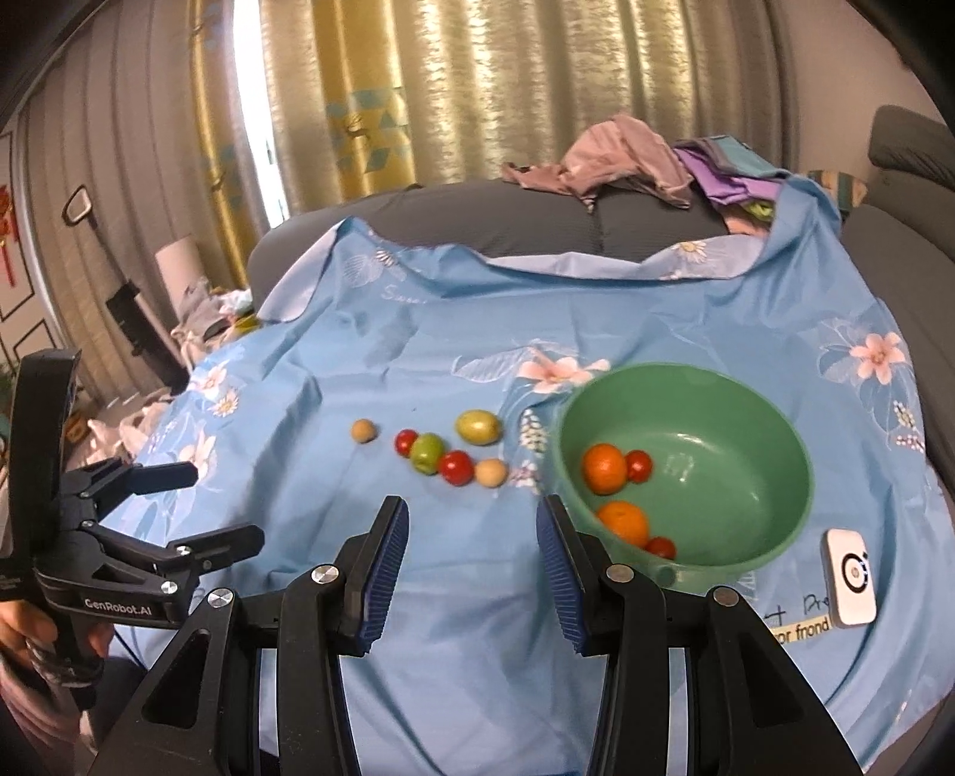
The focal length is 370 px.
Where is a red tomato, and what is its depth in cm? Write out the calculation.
Pixel: (455, 467)
Edge pixels: (446, 453), (467, 483)
Span in pixels = √((467 - 446)² + (483 - 453)²) = 37 px
Physical span ≈ 3.2 cm
Distance from the camera = focal length · physical span / span in pixels = 370 · 3.2 / 37 = 32.0 cm
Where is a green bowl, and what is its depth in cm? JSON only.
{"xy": [727, 491], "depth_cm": 26.0}
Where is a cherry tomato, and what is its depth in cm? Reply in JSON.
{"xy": [406, 437], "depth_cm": 35.5}
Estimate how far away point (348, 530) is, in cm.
29.7
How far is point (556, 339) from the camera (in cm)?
48.2
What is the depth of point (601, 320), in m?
0.516
